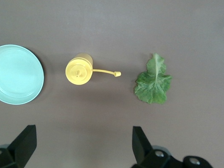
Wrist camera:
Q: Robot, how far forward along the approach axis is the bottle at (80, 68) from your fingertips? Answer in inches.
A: 8.4 inches
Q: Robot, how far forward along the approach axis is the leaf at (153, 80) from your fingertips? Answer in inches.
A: 14.4 inches
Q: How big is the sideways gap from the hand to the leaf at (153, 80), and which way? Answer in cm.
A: right by 19.6 centimetres
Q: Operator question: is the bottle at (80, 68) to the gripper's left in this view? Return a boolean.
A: true
